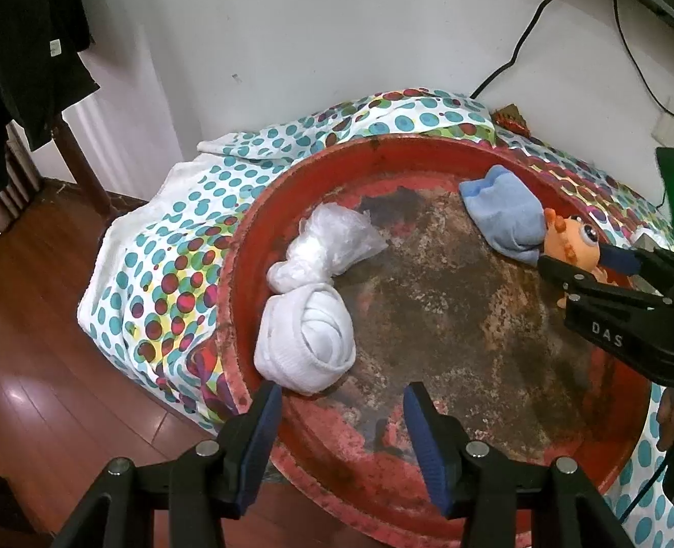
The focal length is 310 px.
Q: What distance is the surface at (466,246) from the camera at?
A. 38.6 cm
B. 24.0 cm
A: B. 24.0 cm
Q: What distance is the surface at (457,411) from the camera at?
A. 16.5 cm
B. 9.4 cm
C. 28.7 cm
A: A. 16.5 cm
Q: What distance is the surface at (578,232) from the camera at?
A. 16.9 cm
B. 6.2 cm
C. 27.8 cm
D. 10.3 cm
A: A. 16.9 cm
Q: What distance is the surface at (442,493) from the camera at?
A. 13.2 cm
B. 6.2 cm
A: B. 6.2 cm
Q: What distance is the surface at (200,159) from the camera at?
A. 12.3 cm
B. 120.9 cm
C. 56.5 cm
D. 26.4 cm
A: C. 56.5 cm
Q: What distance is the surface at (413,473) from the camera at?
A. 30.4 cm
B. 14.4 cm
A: B. 14.4 cm
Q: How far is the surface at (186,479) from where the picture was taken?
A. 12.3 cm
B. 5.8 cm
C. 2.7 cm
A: B. 5.8 cm
